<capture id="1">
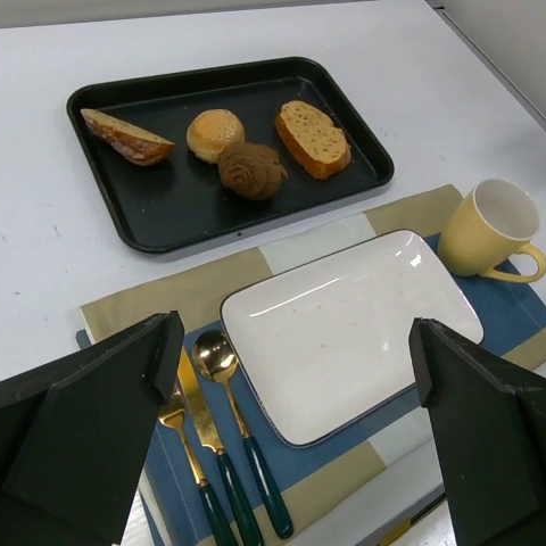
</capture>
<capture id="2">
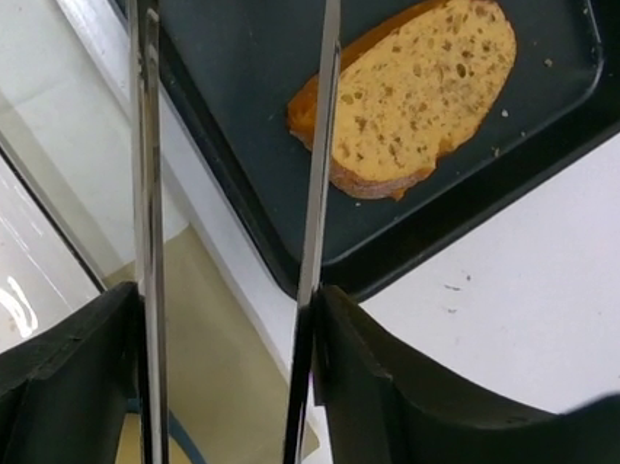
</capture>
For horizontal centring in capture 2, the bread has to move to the left.
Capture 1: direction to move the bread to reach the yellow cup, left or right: right
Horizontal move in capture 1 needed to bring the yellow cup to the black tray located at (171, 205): left.
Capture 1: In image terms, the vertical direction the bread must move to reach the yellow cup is down.
